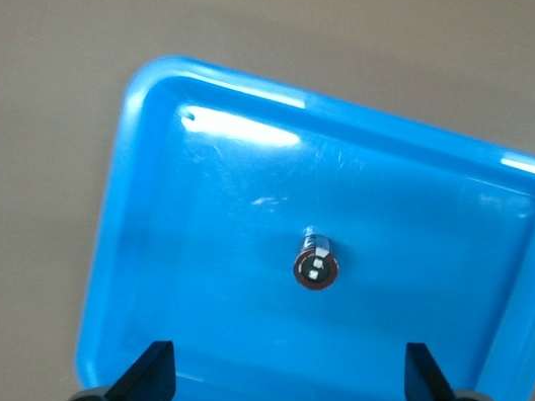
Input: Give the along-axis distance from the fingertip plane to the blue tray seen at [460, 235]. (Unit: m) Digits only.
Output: 0.139
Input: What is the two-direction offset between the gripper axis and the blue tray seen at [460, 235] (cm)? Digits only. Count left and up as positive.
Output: -12.2, 3.6
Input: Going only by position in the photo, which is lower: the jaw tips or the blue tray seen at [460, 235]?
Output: the jaw tips
